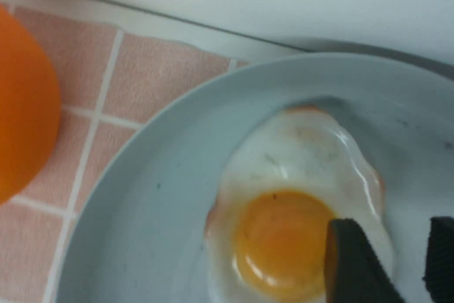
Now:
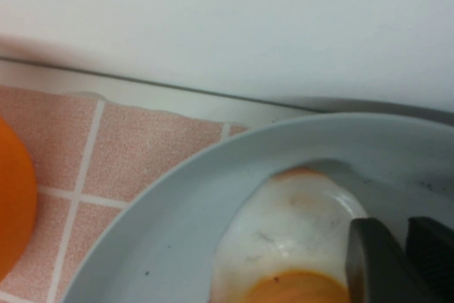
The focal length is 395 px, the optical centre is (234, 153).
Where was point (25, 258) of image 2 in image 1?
[48, 167]
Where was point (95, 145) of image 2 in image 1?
[113, 70]
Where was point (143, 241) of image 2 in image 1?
[157, 156]
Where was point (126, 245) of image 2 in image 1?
[143, 158]
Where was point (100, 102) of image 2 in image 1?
[119, 31]
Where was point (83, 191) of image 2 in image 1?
[102, 111]
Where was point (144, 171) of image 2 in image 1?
[157, 97]
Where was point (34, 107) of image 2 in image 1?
[56, 31]
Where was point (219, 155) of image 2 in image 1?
[229, 83]
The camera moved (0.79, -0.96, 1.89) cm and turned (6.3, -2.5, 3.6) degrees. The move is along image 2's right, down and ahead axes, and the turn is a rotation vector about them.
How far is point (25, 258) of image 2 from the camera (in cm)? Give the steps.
Same point in image 1: (48, 167)
Lens distortion: small
Without the rotation = (48, 167) rotated by (-6.3, 2.5, -3.6) degrees = (69, 221)
Parallax in x = 69 - 25 = 44 px
Pixels from centre = 69 - 234 = -165 px
Depth = (focal length * move right - pixels from centre * move ahead) / parallax = (395 * 0.79 - (-165) * 1.89) / 44 = (312.05 - (-311.85)) / 44 = 623.9 / 44 = 14.2 cm
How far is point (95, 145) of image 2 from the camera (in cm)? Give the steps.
Same point in image 1: (113, 70)
Lens distortion: small
Without the rotation = (113, 70) rotated by (-6.3, 2.5, -3.6) degrees = (130, 122)
Parallax in x = 130 - 95 = 35 px
Pixels from centre = 130 - 234 = -104 px
Depth = (focal length * move right - pixels from centre * move ahead) / parallax = (395 * 0.79 - (-104) * 1.89) / 35 = (312.05 - (-196.56)) / 35 = 508.61 / 35 = 14.5 cm
